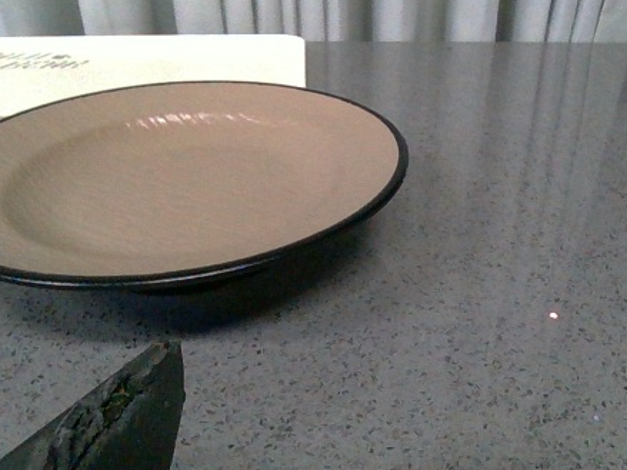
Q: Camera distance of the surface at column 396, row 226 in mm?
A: 308 millimetres
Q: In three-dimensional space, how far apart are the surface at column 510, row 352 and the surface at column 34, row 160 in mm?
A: 250 millimetres
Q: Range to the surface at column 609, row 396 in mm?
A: 200 millimetres
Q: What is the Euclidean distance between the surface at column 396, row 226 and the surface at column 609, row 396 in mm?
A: 140 millimetres
